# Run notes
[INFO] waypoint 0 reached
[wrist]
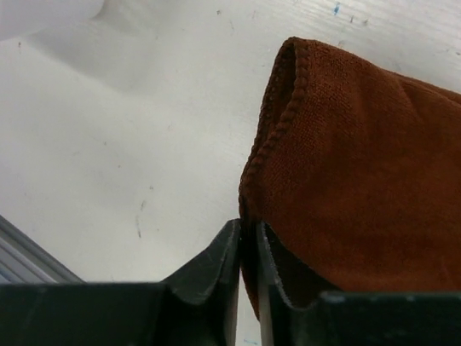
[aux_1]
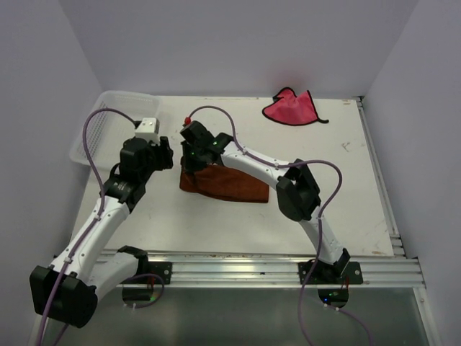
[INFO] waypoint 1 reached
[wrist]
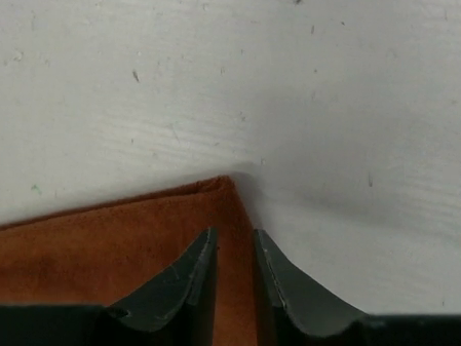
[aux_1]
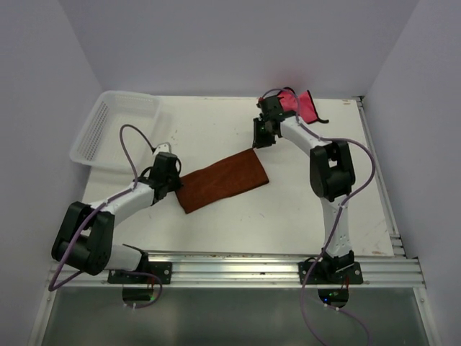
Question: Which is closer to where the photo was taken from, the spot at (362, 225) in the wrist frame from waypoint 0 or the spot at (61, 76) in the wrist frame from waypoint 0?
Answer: That's the spot at (362, 225) in the wrist frame from waypoint 0.

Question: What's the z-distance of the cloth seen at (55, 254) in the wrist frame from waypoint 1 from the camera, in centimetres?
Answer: Depth: 21.5 cm.

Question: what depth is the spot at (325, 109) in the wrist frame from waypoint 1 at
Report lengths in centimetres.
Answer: Maybe 15.6 cm.

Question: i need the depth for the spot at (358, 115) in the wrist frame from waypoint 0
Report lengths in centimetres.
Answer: Maybe 15.6 cm.

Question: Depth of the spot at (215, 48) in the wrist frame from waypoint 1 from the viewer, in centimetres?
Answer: About 16.0 cm.

